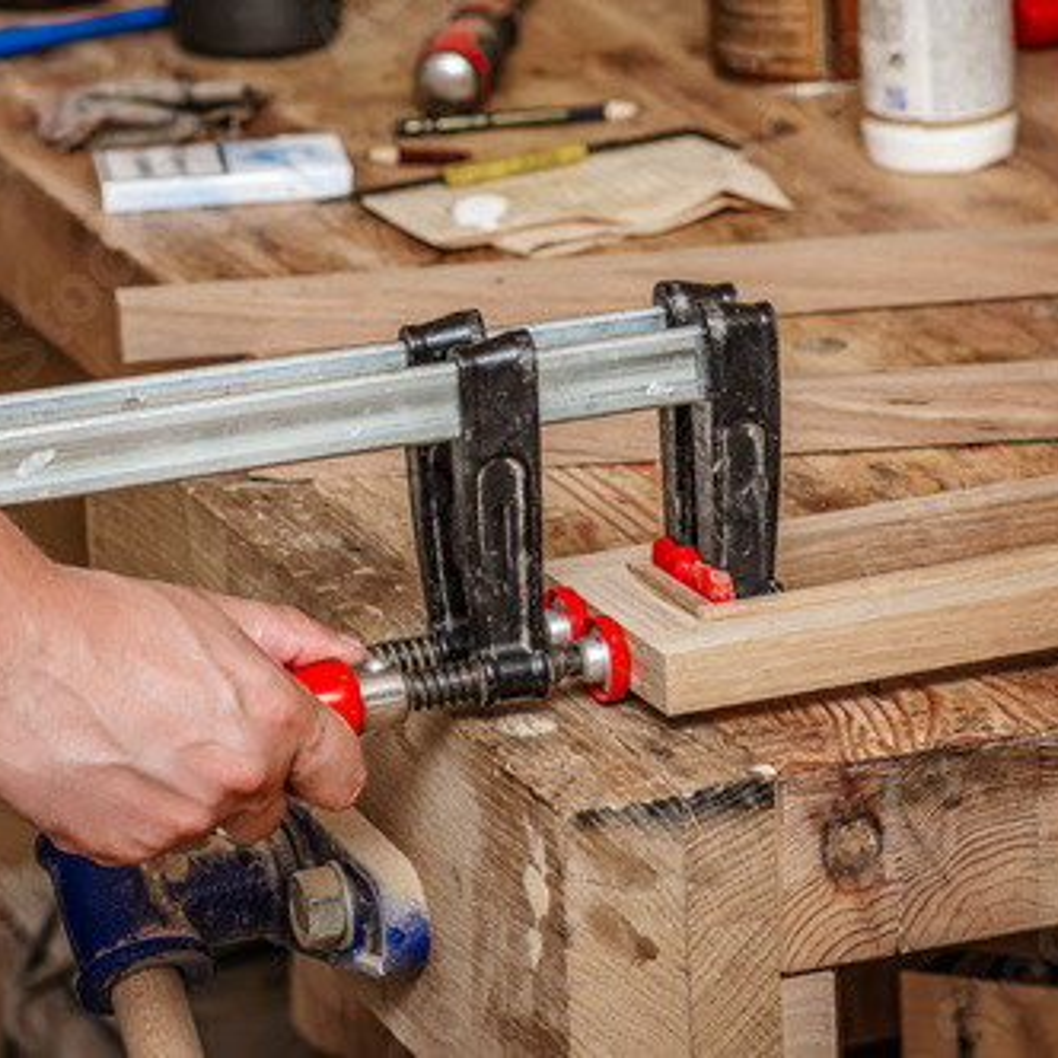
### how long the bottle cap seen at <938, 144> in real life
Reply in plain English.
The longest visible dimension of the bottle cap seen at <938, 144> is 0.08 m.

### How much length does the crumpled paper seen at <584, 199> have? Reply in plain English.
The longest side of the crumpled paper seen at <584, 199> is approximately 0.21 m.

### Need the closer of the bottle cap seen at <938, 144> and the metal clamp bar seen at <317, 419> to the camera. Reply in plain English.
Of the bottle cap seen at <938, 144> and the metal clamp bar seen at <317, 419>, the one in front from the camera's view is the metal clamp bar.

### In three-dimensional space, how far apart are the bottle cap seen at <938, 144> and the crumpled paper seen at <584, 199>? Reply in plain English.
As the crow flies, the bottle cap seen at <938, 144> to the crumpled paper seen at <584, 199> is 0.20 m.

